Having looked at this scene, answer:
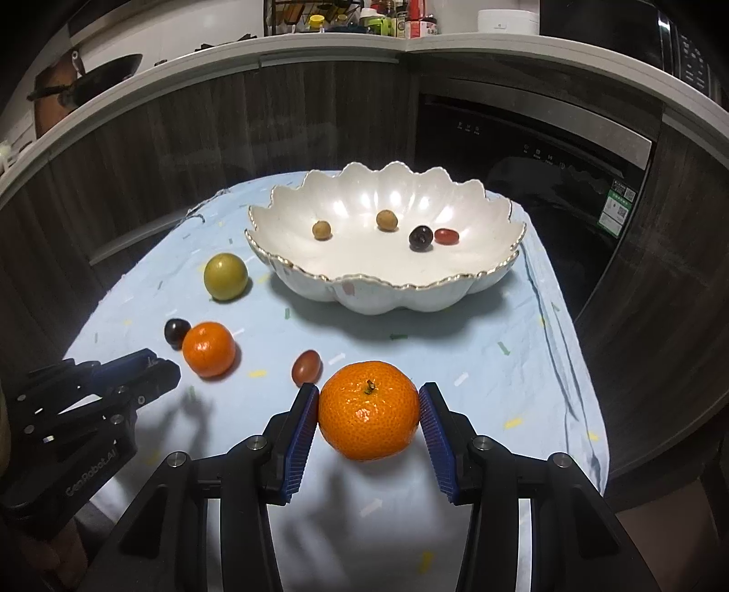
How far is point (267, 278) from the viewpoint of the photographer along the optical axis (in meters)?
0.290

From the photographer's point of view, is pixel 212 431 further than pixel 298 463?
Yes

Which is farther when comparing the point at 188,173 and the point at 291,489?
the point at 188,173

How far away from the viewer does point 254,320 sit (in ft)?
0.809

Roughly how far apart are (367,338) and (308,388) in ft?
0.411

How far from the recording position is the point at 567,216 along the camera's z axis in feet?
1.240

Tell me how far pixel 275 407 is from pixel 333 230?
237 mm

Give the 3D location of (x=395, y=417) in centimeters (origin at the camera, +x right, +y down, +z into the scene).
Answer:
(1.1, 4.0, 10.2)

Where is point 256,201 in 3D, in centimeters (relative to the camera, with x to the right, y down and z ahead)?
(-19.3, -19.4, 43.5)

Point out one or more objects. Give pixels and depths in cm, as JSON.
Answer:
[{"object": "light blue cloth", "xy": [479, 364], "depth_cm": 20.9}, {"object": "oven", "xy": [538, 150], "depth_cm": 37.4}, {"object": "white scalloped bowl", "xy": [387, 292], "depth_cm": 18.3}, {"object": "mandarin", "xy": [368, 410], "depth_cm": 10.2}]

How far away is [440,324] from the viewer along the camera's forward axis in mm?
242

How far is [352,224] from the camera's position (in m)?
0.357

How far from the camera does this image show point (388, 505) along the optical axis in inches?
5.36

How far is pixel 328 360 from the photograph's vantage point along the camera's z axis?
0.710 feet

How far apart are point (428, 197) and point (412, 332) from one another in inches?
8.59

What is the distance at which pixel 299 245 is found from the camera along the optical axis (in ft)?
1.029

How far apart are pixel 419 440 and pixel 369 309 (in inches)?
3.91

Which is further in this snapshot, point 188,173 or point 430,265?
point 188,173
